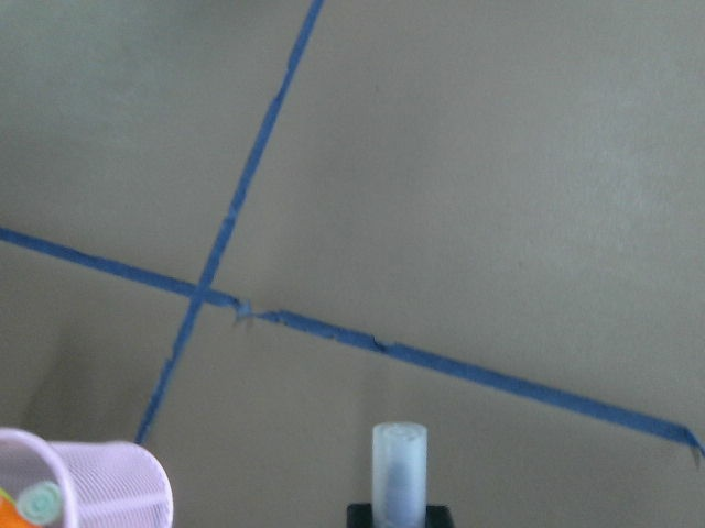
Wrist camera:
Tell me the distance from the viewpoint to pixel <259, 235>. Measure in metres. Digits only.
0.393
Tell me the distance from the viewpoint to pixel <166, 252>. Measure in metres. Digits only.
0.398
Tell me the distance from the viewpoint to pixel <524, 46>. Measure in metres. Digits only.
0.427
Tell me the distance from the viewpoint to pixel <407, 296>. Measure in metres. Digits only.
0.364
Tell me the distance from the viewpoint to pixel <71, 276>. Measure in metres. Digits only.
0.417
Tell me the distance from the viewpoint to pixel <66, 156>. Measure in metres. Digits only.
0.443
